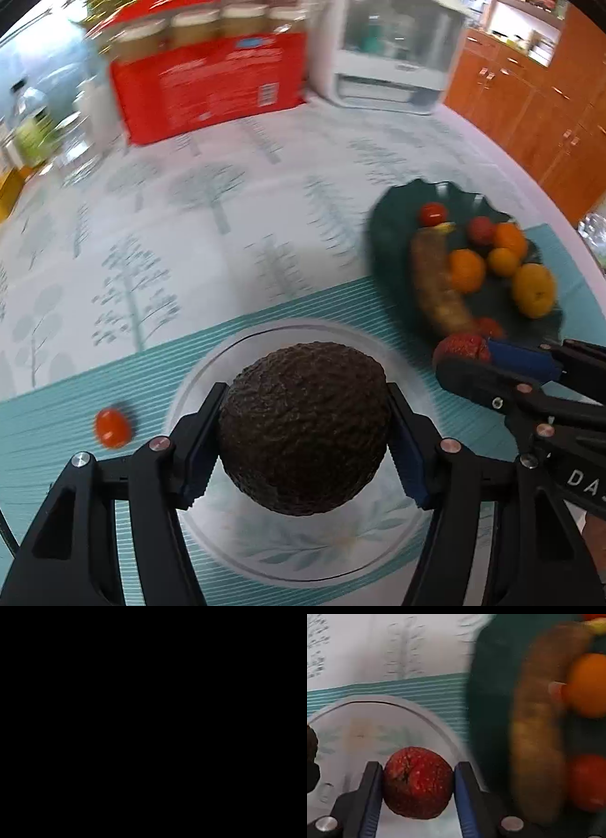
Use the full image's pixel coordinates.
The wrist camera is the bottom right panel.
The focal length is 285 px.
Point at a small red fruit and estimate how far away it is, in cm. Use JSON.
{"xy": [417, 781], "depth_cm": 10.7}
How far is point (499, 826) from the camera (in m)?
0.078
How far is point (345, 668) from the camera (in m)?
0.269
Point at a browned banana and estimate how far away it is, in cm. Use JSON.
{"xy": [538, 729], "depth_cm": 14.5}
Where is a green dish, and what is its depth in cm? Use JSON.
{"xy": [491, 664], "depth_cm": 19.5}
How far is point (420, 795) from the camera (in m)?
0.106
